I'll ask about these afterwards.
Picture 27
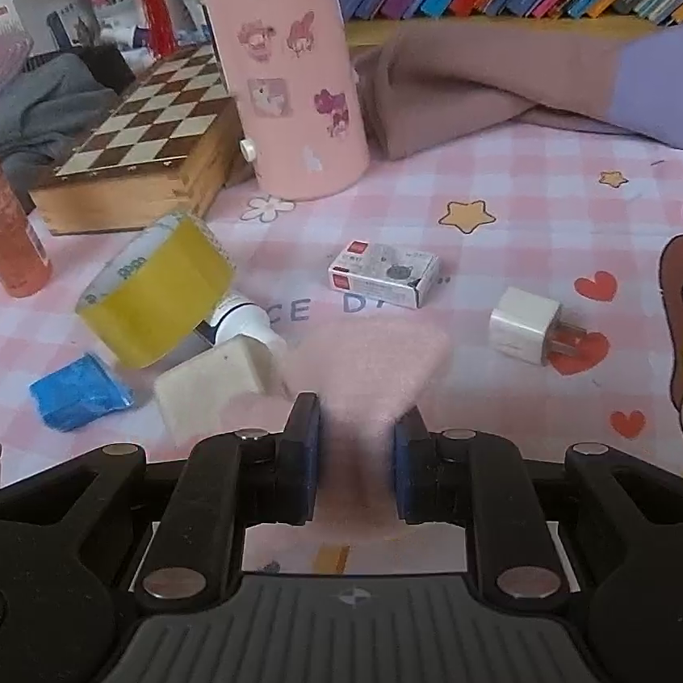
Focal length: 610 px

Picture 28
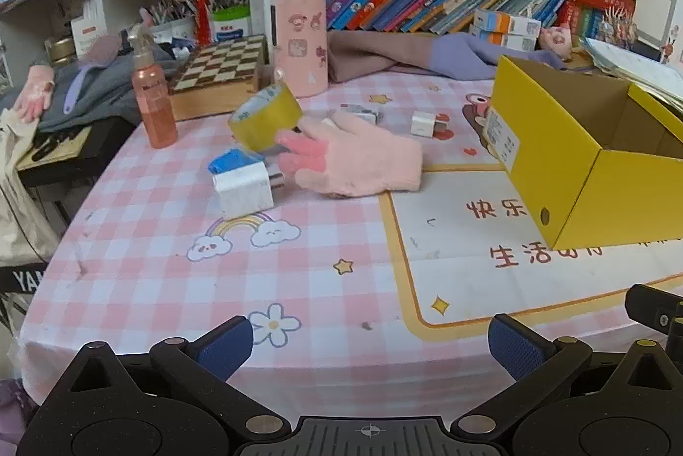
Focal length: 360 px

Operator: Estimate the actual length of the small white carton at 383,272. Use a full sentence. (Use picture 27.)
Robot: In the real world, the longest dimension of the small white carton at 383,272 is about 6.1 cm.
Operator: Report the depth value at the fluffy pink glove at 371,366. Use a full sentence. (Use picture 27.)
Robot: Measured from the camera, the fluffy pink glove at 371,366 is 13.3 cm away.
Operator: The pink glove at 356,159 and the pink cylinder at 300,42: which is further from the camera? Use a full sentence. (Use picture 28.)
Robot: Given the pink glove at 356,159 and the pink cylinder at 300,42, the farther one from the lens is the pink cylinder.
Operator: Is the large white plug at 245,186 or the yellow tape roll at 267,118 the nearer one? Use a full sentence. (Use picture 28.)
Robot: For the large white plug at 245,186 versus the yellow tape roll at 267,118, closer to the camera is the large white plug.
